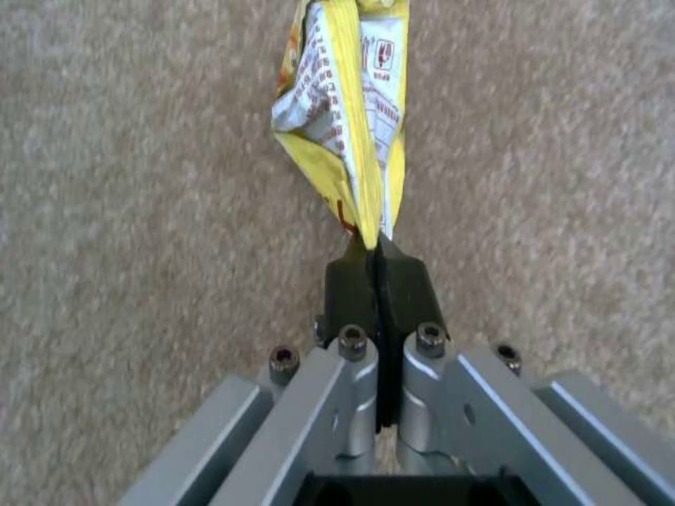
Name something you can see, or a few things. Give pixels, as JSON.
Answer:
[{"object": "yellow crumpled wrapper", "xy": [348, 119]}]

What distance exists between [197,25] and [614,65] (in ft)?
0.71

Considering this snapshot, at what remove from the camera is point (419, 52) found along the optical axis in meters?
0.17

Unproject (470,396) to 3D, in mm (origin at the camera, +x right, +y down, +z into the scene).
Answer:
(31, 26, 80)

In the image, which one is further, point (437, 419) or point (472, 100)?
point (472, 100)

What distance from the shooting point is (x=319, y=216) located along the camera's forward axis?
0.563 ft

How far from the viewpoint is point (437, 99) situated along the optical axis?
0.17 meters

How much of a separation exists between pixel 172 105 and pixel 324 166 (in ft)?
0.29

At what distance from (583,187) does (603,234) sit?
0.02m

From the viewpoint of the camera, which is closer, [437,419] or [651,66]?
[437,419]

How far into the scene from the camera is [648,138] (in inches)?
6.76

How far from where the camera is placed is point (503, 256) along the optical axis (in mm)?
159

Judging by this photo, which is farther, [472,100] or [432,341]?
[472,100]

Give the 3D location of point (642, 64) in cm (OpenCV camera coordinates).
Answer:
(16.0, -7.4, 17.9)

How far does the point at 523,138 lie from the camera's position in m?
0.17

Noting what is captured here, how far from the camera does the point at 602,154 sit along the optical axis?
0.555 ft

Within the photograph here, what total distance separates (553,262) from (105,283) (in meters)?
0.21

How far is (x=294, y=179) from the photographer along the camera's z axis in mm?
174
